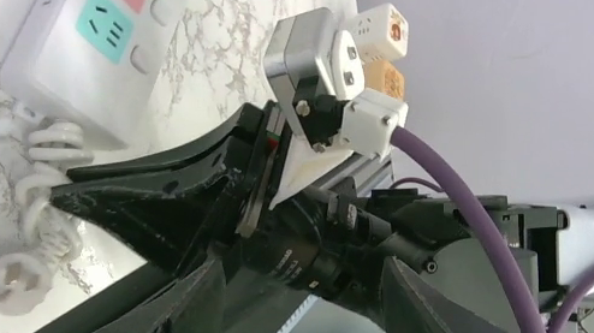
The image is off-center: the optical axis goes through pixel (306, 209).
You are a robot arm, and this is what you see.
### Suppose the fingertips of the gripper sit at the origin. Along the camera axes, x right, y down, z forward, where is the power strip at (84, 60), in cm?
(-12.7, -10.5, 12.2)

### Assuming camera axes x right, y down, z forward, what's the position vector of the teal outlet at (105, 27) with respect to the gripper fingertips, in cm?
(-12.1, -13.0, 13.5)

